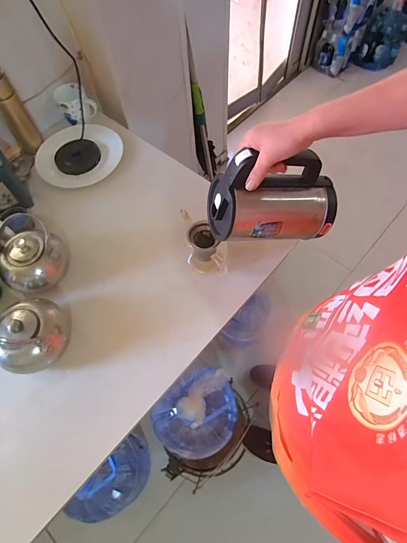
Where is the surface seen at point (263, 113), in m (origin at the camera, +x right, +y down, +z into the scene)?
(0.390, -1.028, 2.086)

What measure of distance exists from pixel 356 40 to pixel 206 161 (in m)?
1.57

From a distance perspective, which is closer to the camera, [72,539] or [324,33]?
[72,539]

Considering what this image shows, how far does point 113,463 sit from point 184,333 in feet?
1.58

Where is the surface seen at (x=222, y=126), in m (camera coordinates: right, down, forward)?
(0.100, -0.775, 1.721)

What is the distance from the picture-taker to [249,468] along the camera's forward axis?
4.122ft

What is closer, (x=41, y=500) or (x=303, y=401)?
(x=303, y=401)

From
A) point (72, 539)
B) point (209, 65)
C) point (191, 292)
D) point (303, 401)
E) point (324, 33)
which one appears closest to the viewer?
point (303, 401)

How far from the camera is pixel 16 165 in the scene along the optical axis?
858 mm

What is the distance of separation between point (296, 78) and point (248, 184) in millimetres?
2212

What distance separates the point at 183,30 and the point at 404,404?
1201 millimetres

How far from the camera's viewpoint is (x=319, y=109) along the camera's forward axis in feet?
1.42

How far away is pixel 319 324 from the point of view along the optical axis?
42.7cm

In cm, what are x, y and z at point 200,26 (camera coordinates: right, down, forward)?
(-1.1, -97.5, 127.7)

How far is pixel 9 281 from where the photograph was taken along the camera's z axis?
67.5cm

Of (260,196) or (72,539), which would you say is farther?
(72,539)

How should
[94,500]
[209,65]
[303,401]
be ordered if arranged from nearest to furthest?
1. [303,401]
2. [94,500]
3. [209,65]

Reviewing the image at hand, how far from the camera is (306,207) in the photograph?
60.2cm

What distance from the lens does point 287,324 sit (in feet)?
4.64

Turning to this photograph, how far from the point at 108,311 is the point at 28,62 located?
716 mm

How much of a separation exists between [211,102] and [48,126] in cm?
91.2

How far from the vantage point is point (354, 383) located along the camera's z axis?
269 mm

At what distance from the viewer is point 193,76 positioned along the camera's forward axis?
3.972 feet
